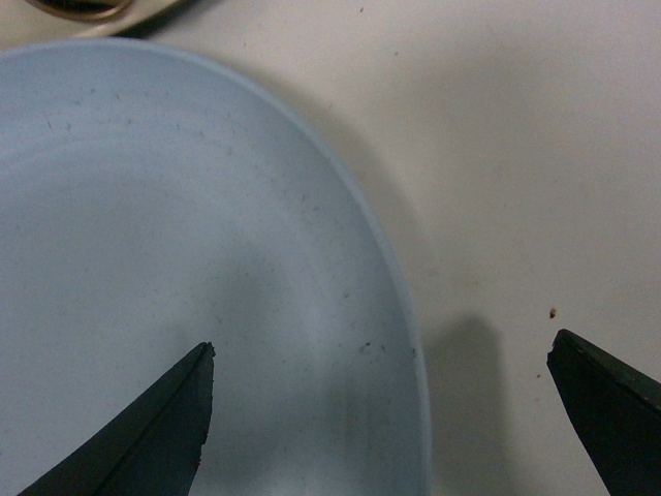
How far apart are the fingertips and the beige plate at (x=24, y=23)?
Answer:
About 0.151 m
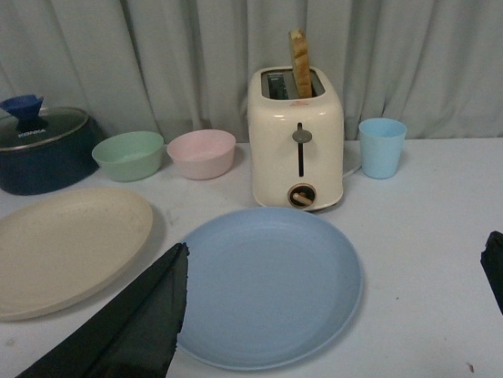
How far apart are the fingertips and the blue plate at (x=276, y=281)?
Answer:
About 0.336 m
